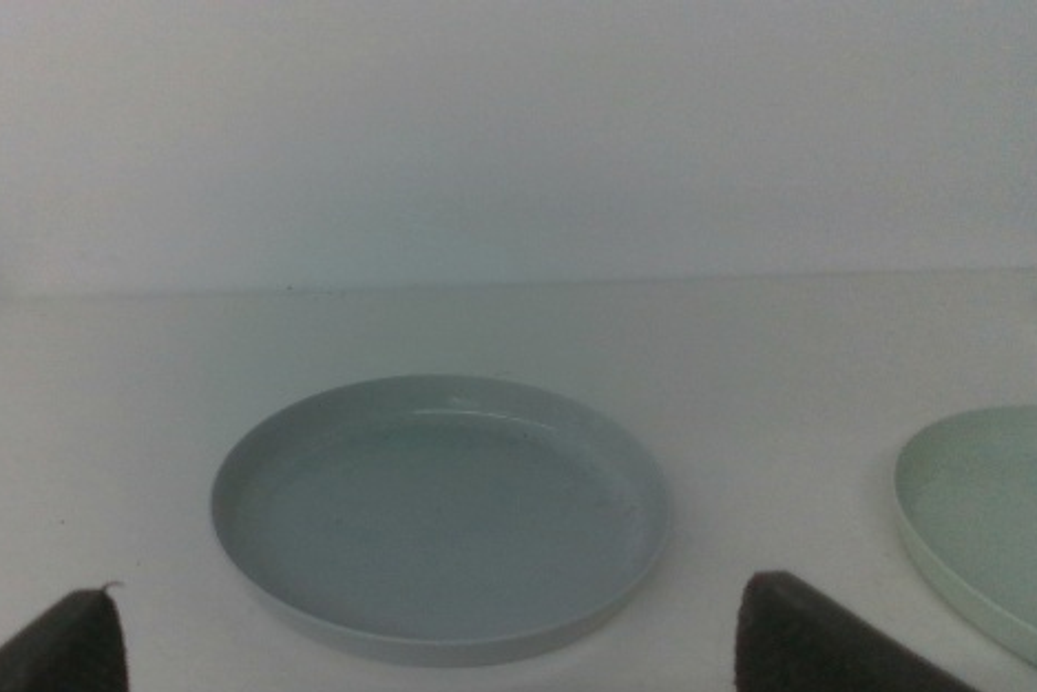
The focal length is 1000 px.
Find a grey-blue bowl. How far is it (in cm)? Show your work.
Position in the image: (445, 514)
Edges: (213, 520), (666, 520)
Apparent size = 666 - 213 = 453 px
Physical size ≈ 18.1 cm
Depth = focal length × physical size / apparent size = 1000 × 18.1 / 453 = 40.0 cm
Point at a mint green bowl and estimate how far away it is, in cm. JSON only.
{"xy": [1020, 527], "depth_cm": 40.7}
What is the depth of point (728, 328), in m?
0.575
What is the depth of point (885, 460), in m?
0.454
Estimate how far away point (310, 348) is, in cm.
56.0
